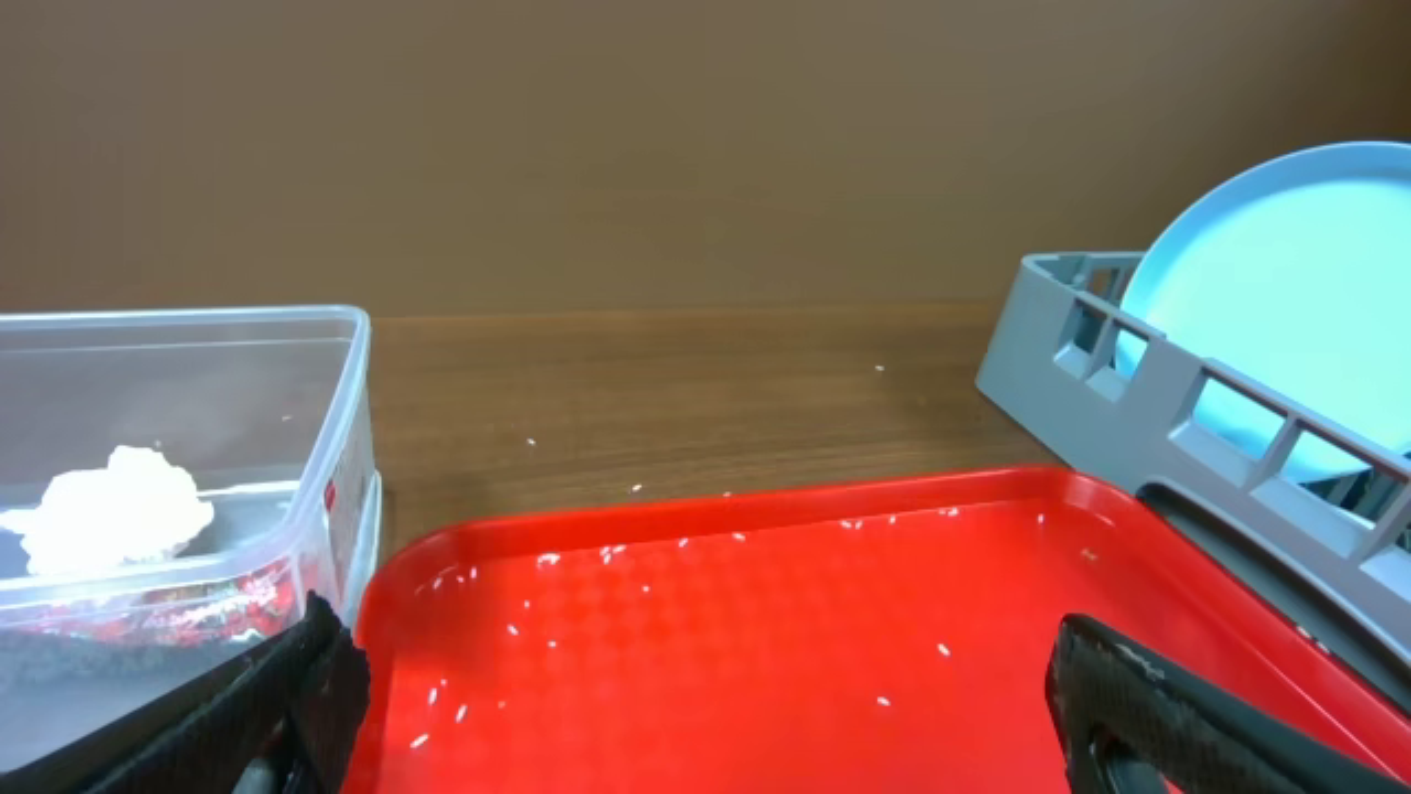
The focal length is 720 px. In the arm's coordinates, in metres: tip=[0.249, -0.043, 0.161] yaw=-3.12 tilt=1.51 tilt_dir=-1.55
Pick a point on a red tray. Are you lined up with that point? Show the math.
Red tray: at (785, 640)
Spot straight below the gripper: below the image
Gap right in the image: about 0.047 m
Gap up in the image: about 0.157 m
Image right, in the arm's axes = (cos(yaw), sin(yaw)) = (cos(-3.12), sin(-3.12)) = (-1.000, -0.022)
Image up, in the arm's axes = (-sin(yaw), cos(yaw)) = (0.022, -1.000)
Move = gap right * image right + gap up * image up = 0.047 * (-1.000, -0.022) + 0.157 * (0.022, -1.000) = (-0.044, -0.158) m
New position = tip + move = (0.249, -0.043) + (-0.044, -0.158) = (0.205, -0.201) m
Length of the move = sqrt((-0.044)^2 + (-0.158)^2) = 0.164 m
Lined up (within 0.02 m)? 0.164 >= 0.02, so no
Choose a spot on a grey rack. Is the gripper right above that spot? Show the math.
Grey rack: at (1114, 422)
Spot straight below the gripper: below the image
Gap right in the image: about 0.255 m
Gap up in the image: about 0.302 m
Image right, in the arm's axes = (cos(yaw), sin(yaw)) = (cos(-3.12), sin(-3.12)) = (-1.000, -0.022)
Image up, in the arm's axes = (-sin(yaw), cos(yaw)) = (0.022, -1.000)
Move = gap right * image right + gap up * image up = 0.255 * (-1.000, -0.022) + 0.302 * (0.022, -1.000) = (-0.248, -0.308) m
New position = tip + move = (0.249, -0.043) + (-0.248, -0.308) = (0.001, -0.351) m
Length of the move = sqrt((-0.248)^2 + (-0.308)^2) = 0.395 m
Lined up (within 0.02 m)? 0.395 >= 0.02, so no
